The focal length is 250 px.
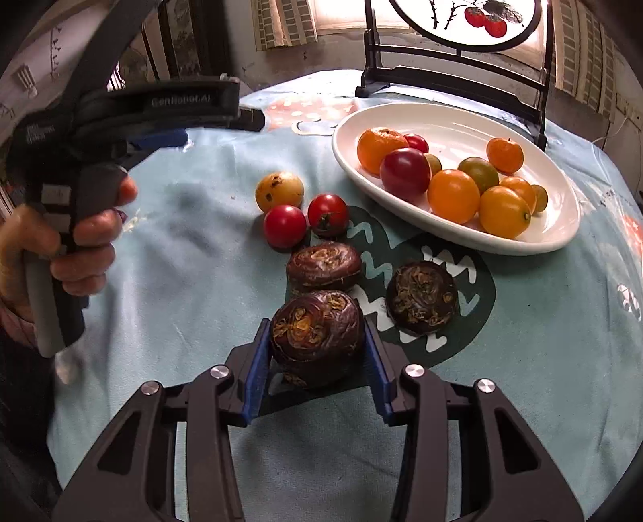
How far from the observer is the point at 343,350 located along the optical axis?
0.100 m

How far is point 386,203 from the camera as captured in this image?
0.148m

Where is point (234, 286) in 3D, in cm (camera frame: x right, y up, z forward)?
(-5.7, -1.6, 16.1)

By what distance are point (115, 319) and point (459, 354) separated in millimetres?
247

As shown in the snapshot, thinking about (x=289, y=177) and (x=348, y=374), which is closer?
(x=348, y=374)

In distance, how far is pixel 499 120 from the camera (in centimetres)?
30.6

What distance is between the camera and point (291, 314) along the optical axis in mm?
110

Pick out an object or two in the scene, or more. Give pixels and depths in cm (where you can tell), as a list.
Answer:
- light blue tablecloth [181, 281]: 16.9 cm
- speckled yellow fruit [279, 192]: 17.8 cm
- white oval dish [534, 237]
- dark red plum [405, 174]: 15.6 cm

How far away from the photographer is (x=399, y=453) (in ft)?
0.291

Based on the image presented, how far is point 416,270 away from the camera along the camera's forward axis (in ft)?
0.414

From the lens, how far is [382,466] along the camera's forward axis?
0.085 m

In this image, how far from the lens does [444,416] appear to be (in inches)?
2.14

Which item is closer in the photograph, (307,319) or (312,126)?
(307,319)

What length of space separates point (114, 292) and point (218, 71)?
156.9cm

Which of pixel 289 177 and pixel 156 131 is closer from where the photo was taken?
pixel 156 131

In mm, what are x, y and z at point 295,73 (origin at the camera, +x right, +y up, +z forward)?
(-125, 1025, 1051)

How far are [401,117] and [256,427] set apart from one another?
337 millimetres

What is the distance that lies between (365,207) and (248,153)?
17.3 cm
